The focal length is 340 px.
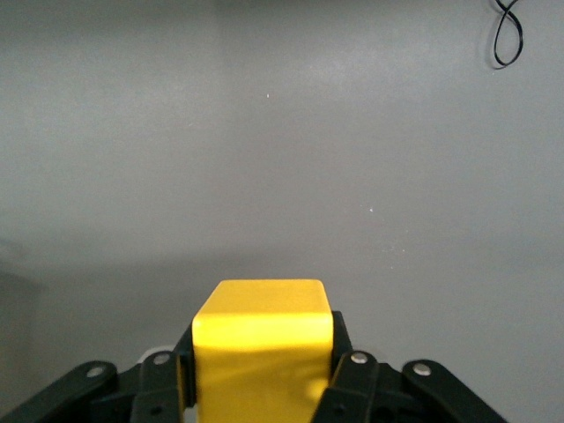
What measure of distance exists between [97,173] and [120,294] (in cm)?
21.0

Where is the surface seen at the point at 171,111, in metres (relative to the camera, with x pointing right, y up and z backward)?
(-0.172, 0.155, -0.518)

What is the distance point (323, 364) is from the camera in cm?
12.4

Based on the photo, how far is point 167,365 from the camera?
0.376 ft

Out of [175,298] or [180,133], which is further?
[175,298]

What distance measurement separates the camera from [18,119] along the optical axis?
52.8cm

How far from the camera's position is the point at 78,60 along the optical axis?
0.507 m

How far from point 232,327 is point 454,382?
74 mm

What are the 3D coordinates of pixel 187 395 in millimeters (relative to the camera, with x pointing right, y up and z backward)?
(-36, -68, -127)

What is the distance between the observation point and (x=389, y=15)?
1.579ft

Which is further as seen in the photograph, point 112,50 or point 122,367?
point 122,367

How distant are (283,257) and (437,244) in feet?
0.821

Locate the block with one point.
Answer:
(263, 339)

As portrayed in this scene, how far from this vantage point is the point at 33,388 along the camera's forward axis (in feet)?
2.061

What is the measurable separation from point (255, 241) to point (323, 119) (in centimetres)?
21.9

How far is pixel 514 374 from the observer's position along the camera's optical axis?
1.940 feet

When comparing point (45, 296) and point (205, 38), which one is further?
point (45, 296)

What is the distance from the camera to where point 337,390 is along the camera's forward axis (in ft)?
0.304
